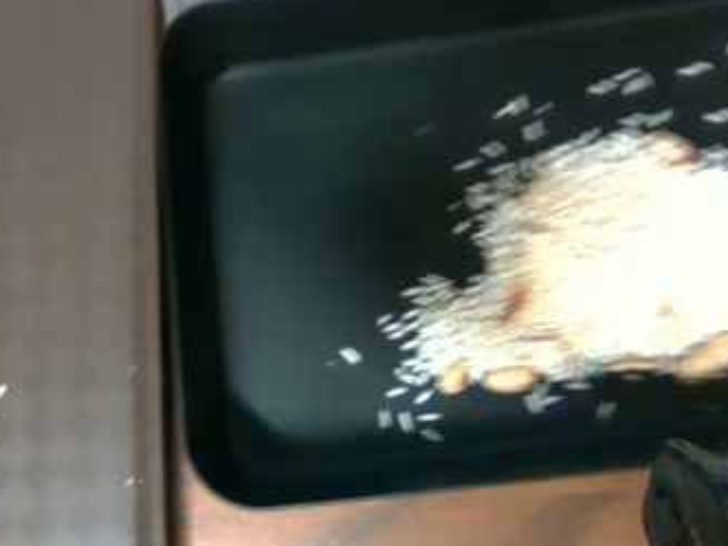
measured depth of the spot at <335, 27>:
28.8 cm
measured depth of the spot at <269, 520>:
26.6 cm
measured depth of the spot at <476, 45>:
30.4 cm
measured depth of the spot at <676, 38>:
30.5 cm
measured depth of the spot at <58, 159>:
29.1 cm
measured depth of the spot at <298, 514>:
26.7 cm
